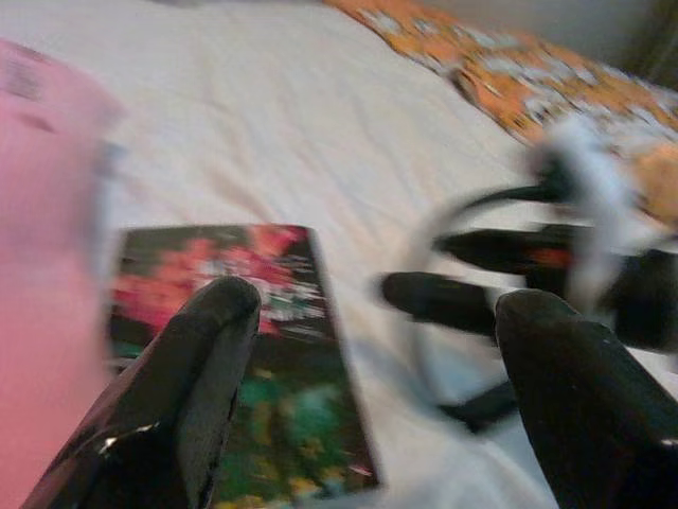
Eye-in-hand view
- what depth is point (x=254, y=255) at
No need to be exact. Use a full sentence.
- Point (x=254, y=255) has a depth from the camera of 0.31 meters.
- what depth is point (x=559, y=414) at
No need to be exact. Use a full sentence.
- Point (x=559, y=414) has a depth from the camera of 0.07 meters.
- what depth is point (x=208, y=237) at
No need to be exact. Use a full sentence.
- Point (x=208, y=237) has a depth from the camera of 0.31 meters.
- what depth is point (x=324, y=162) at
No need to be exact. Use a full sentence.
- Point (x=324, y=162) has a depth from the camera of 0.44 meters.
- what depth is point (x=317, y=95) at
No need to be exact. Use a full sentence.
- Point (x=317, y=95) has a depth from the camera of 0.56 meters.
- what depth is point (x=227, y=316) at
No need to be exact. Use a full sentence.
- Point (x=227, y=316) has a depth from the camera of 0.08 meters.
